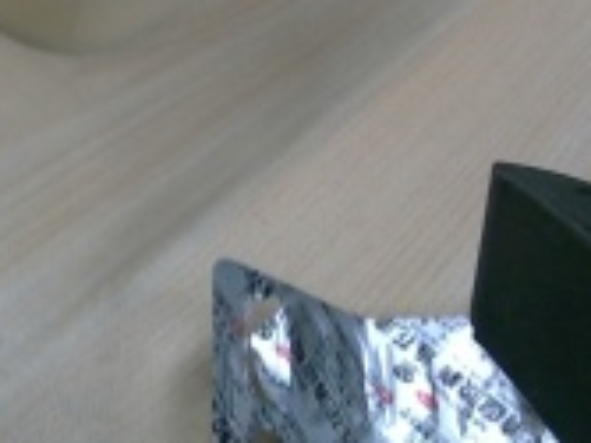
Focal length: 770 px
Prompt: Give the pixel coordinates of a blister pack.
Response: x=373, y=437

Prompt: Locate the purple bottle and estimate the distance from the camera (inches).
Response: Not in view.

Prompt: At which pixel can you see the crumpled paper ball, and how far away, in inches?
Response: Crumpled paper ball not visible.

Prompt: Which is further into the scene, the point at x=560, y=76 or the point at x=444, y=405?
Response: The point at x=560, y=76.

